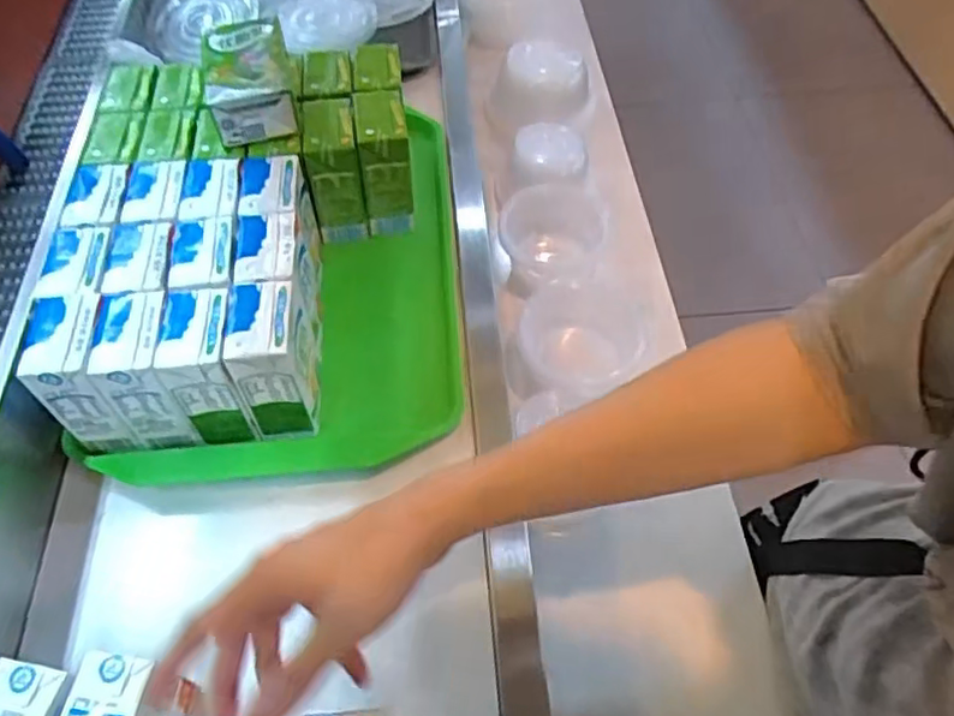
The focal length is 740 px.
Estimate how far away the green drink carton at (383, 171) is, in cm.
63.8
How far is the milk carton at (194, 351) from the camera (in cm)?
52.0
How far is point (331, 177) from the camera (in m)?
0.617
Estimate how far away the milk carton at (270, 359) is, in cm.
52.5
